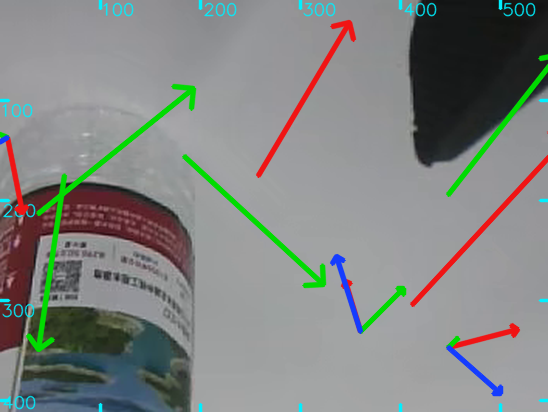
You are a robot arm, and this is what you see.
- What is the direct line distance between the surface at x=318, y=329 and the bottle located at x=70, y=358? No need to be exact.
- Around 18 cm.
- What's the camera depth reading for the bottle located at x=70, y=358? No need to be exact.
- Around 17 cm.
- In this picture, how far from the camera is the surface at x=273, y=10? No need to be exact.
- Around 22 cm.
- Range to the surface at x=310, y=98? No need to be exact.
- Around 24 cm.
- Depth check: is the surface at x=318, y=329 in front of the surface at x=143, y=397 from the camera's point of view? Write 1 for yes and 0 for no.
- 0
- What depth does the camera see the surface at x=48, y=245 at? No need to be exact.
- Around 20 cm.
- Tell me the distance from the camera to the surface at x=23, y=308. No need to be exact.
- Around 18 cm.
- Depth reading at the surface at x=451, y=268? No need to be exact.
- Around 31 cm.
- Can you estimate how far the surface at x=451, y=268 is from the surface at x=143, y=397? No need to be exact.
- Around 17 cm.
